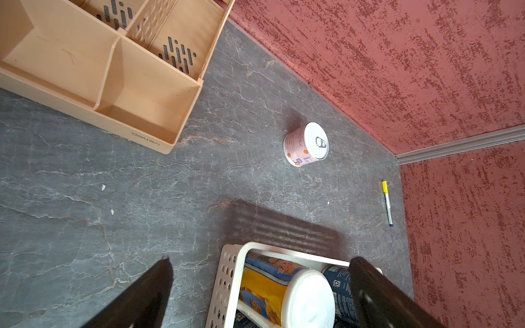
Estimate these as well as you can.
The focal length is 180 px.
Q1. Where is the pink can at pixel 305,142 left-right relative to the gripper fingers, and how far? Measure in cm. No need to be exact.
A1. right: 9 centimeters

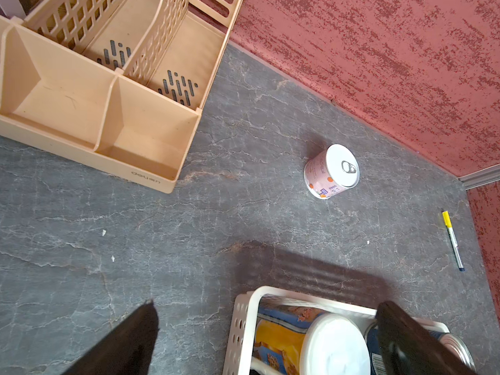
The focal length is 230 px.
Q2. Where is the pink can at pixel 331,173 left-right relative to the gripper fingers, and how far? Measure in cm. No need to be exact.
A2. right: 10 centimeters

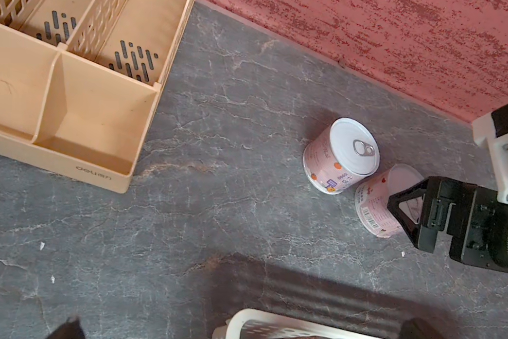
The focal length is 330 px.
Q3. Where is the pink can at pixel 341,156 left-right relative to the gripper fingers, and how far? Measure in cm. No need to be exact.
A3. right: 12 centimeters

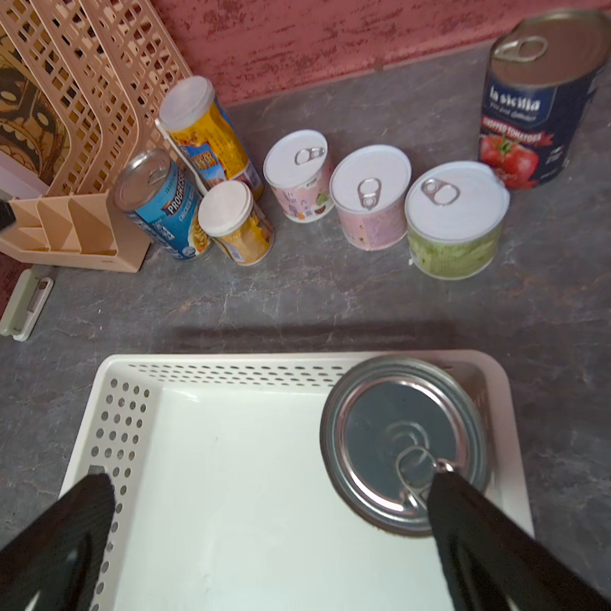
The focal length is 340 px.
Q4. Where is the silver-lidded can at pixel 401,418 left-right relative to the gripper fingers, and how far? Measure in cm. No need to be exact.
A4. right: 7 centimeters

